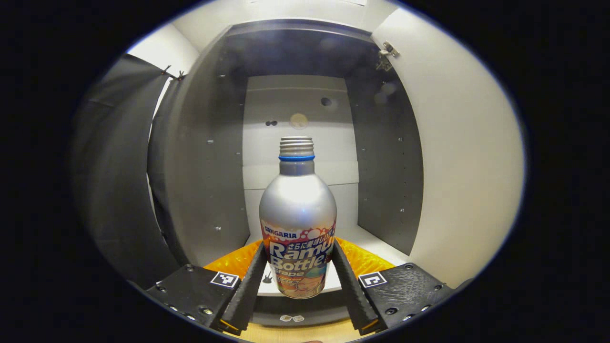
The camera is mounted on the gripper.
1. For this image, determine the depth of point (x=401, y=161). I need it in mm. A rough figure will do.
251 millimetres
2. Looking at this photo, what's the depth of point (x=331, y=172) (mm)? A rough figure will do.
438 millimetres
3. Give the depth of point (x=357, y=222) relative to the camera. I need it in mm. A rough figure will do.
452 millimetres
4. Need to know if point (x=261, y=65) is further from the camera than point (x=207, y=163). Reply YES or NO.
YES
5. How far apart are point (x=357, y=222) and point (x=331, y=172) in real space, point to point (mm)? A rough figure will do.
209 millimetres
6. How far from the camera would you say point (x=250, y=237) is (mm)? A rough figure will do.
393 millimetres
